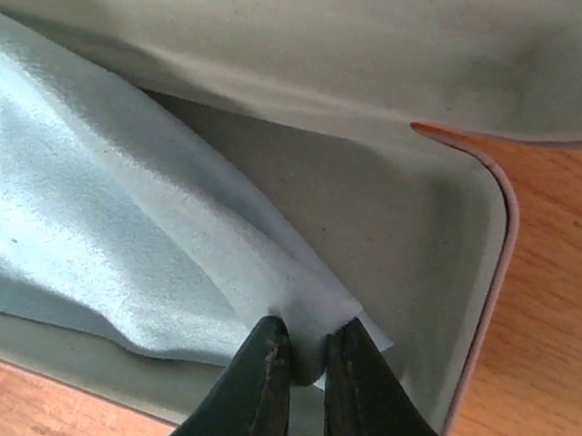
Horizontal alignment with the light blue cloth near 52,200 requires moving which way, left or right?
left
